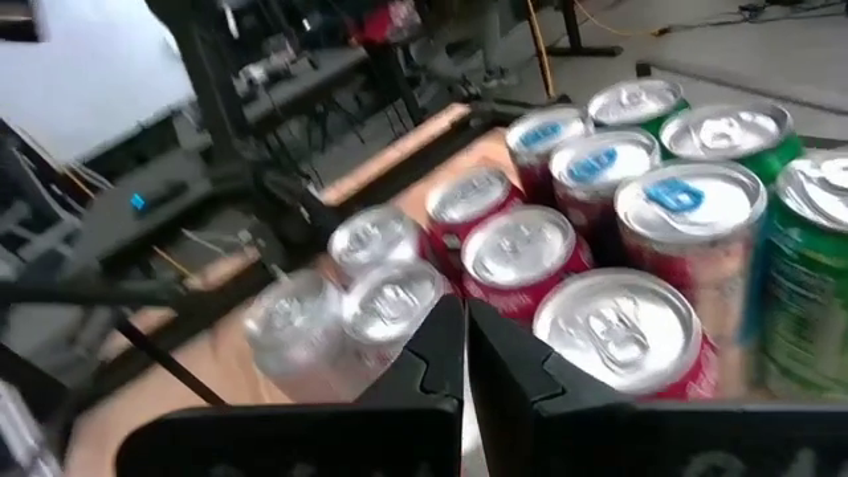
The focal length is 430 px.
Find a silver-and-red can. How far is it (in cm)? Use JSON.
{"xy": [475, 196], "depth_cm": 25.7}
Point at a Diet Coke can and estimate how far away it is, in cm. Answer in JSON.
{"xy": [549, 126], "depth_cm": 26.3}
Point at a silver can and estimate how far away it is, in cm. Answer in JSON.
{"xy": [293, 319], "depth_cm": 23.6}
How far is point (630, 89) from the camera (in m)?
0.278
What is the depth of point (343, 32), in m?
2.730
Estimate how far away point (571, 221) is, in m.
0.218
